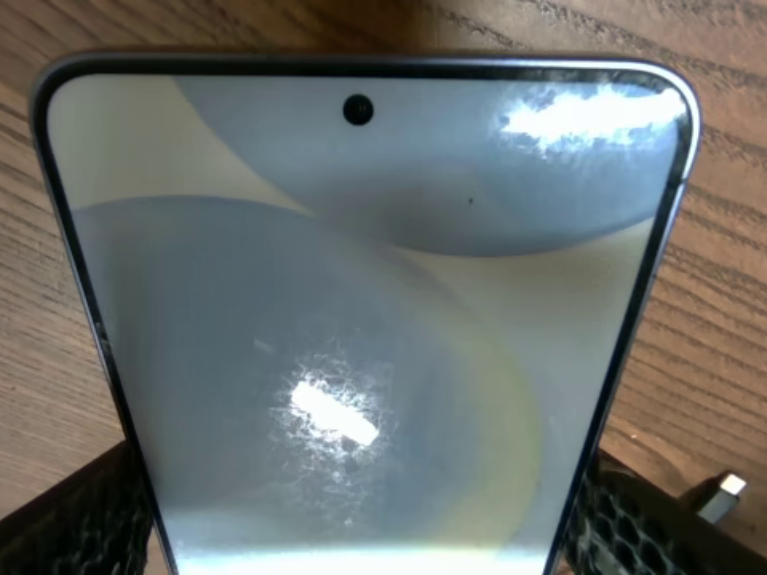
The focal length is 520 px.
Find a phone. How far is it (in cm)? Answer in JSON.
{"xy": [366, 229], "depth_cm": 6.4}
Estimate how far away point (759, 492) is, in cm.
21.7
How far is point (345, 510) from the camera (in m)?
0.089
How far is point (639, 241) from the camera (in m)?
0.064
